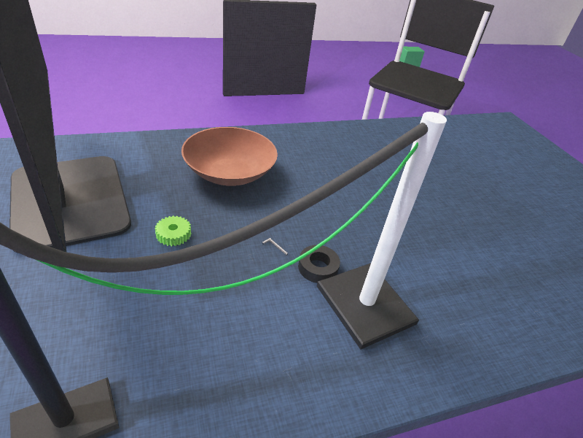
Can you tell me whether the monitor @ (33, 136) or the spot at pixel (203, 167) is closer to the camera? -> the monitor @ (33, 136)
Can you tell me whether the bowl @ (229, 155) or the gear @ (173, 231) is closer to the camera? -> the gear
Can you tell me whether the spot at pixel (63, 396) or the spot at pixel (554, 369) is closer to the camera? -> the spot at pixel (63, 396)
